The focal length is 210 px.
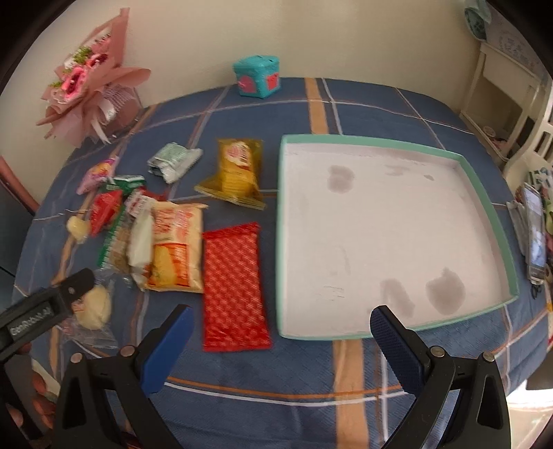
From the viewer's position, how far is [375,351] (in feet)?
0.51

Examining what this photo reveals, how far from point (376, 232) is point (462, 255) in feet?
0.40

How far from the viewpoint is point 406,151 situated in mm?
245

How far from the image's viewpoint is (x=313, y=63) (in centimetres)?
37.8

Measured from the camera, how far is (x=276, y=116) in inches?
12.55

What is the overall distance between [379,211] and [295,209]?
0.314 feet

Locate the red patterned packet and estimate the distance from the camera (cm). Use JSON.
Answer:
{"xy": [235, 287], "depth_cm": 18.5}

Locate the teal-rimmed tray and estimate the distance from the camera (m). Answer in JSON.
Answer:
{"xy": [380, 143], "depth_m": 0.243}

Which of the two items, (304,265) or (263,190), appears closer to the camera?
(304,265)

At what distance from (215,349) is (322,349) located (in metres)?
0.09

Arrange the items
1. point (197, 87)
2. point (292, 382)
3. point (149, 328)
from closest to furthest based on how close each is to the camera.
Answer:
point (292, 382)
point (149, 328)
point (197, 87)

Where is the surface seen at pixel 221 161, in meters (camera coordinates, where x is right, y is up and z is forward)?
(-0.065, 0.090, 0.216)

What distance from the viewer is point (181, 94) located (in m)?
0.43

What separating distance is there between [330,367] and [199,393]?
119 mm

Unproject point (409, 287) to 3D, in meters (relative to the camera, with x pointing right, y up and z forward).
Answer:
(0.127, -0.043, 0.179)

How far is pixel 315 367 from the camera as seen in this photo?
0.15 meters

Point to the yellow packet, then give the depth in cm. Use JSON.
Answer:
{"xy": [237, 171], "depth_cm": 20.6}

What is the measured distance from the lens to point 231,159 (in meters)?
0.20

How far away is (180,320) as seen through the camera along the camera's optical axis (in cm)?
8.6

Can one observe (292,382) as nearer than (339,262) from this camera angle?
Yes
